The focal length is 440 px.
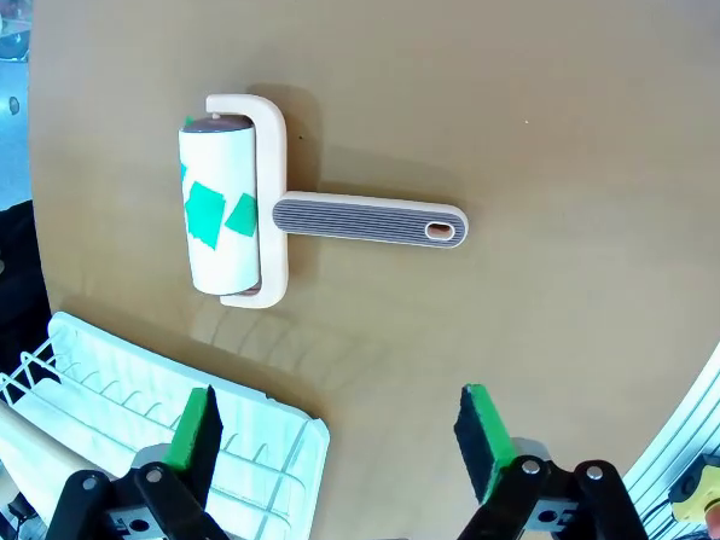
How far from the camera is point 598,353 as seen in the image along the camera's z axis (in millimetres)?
272

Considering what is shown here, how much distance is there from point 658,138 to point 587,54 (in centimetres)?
6.4

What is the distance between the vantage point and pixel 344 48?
224 mm

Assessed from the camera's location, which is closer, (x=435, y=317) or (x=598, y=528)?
(x=598, y=528)

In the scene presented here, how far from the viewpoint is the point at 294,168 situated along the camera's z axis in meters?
0.263

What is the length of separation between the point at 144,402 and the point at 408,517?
0.954 ft

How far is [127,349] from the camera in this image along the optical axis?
35.0cm

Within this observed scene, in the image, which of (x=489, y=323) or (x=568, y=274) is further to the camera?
(x=489, y=323)

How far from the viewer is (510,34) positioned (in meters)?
0.201

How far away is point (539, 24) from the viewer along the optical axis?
0.637 ft

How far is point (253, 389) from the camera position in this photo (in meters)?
0.358

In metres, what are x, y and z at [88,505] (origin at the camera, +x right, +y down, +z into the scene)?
(-0.061, 0.053, 0.075)

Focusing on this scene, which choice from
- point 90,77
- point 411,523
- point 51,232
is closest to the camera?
point 90,77

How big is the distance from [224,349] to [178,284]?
66mm

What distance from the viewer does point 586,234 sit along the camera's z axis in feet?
0.784

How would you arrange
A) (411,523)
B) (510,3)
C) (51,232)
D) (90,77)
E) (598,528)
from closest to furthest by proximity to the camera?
(598,528)
(510,3)
(90,77)
(51,232)
(411,523)

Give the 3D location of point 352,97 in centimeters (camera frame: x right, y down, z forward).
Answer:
(-0.4, -9.8, 23.6)

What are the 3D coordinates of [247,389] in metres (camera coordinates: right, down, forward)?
(-0.093, 0.098, 0.342)

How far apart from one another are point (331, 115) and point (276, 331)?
165 millimetres

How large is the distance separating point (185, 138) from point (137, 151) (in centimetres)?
8.9

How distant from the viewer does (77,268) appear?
34.8 cm

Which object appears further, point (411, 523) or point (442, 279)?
point (411, 523)

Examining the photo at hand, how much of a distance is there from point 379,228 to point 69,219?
28.2cm
